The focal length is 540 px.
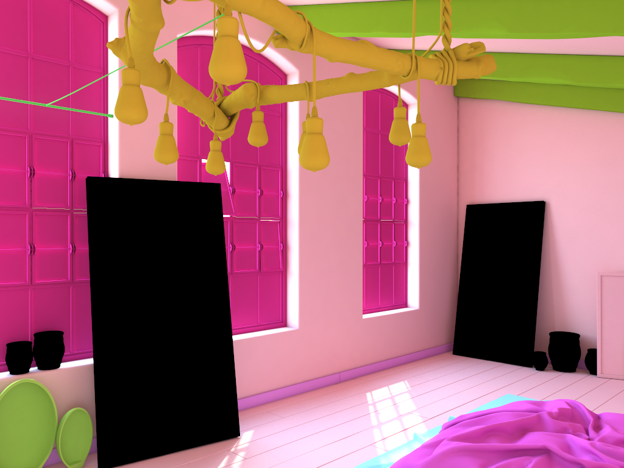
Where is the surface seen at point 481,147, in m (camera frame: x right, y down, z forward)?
(2.50, -1.38, 8.00)

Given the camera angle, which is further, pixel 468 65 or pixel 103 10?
pixel 103 10

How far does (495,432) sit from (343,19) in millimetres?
3716

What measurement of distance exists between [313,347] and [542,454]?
10.5 ft

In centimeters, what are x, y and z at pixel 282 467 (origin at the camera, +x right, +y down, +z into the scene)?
(-22, 169, 402)

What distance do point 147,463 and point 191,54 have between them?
3641 mm

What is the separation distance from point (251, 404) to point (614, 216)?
16.3ft

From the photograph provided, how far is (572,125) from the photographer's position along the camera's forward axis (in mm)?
7092

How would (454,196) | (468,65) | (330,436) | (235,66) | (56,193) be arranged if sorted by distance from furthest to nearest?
(454,196), (330,436), (56,193), (468,65), (235,66)

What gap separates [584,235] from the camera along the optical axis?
7.00m

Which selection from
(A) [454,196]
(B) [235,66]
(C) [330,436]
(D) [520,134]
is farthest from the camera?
(A) [454,196]

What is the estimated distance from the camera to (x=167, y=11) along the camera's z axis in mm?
4760

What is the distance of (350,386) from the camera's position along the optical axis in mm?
6188

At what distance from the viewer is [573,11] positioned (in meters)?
3.56

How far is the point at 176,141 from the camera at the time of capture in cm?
483

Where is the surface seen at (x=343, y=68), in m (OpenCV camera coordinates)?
(0.37, -2.03, 6.40)

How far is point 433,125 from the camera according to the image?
779 centimetres

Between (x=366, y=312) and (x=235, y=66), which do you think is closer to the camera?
(x=235, y=66)

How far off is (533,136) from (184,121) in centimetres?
486

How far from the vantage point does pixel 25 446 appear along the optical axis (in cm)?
389

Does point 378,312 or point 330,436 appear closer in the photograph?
point 330,436

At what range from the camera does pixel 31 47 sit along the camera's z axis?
164 inches

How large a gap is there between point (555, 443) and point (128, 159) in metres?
3.80
